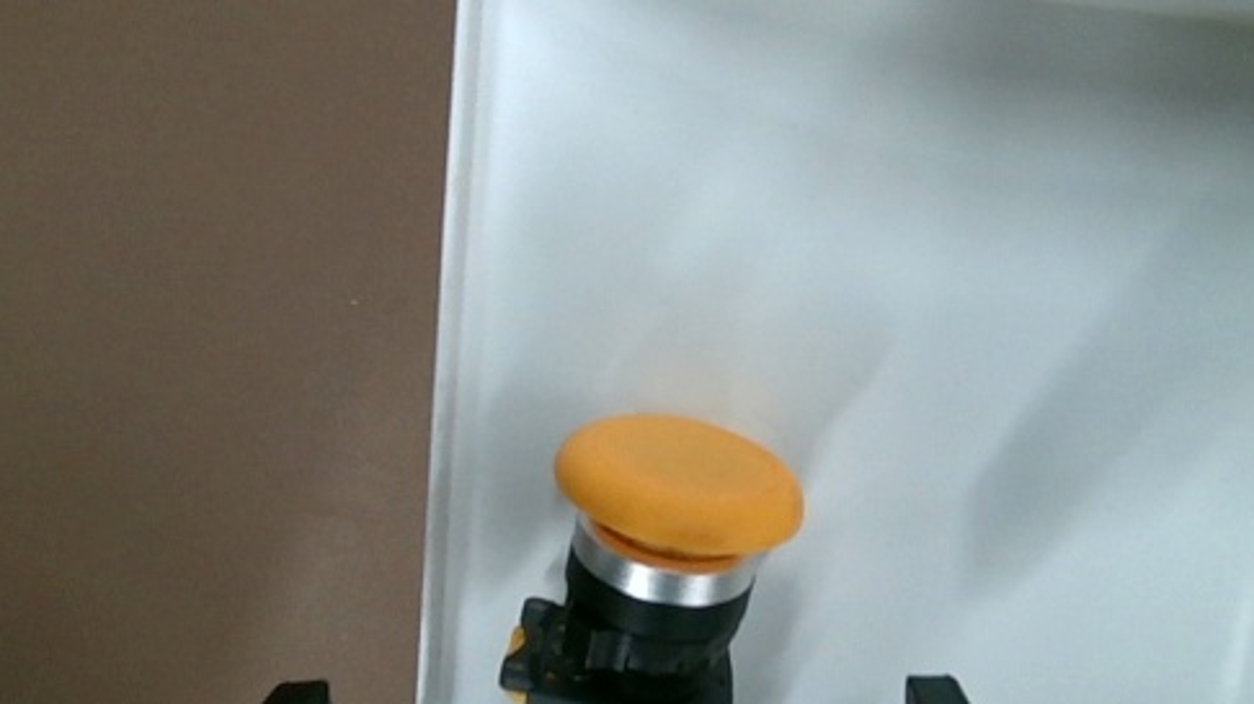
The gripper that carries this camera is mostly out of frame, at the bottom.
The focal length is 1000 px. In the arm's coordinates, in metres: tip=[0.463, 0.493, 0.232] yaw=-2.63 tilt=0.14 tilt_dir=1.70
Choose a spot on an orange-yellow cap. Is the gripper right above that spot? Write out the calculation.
Orange-yellow cap: pixel (682, 486)
Going straight down, the gripper lands at: (621, 680)
Offset right in the picture: about 0.011 m
Offset up in the picture: about 0.035 m
Picture right, in the arm's axes = (cos(yaw), sin(yaw)) = (cos(-2.63), sin(-2.63)) = (-0.872, -0.490)
Picture up, in the arm's axes = (-sin(yaw), cos(yaw)) = (0.490, -0.872)
Move = offset right * picture right + offset up * picture up = 0.011 * (-0.872, -0.490) + 0.035 * (0.490, -0.872) = (0.008, -0.036) m
Goal = tip + move = (0.463, 0.493) + (0.008, -0.036) = (0.471, 0.457) m
Length of the move = sqrt(0.008^2 + (-0.036)^2) = 0.037 m
Lined up (within 0.02 m)? 0.037 >= 0.02, so no
